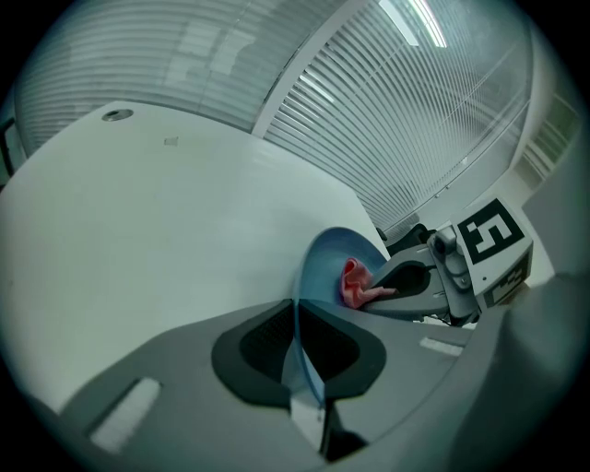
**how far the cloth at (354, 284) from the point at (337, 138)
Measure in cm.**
42.1

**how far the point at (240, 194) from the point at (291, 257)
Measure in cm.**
10.5

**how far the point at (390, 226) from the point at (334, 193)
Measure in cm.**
87.6

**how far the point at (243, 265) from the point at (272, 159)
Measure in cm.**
24.7

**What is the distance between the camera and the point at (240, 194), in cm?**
17.1

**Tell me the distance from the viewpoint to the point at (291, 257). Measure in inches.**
6.5

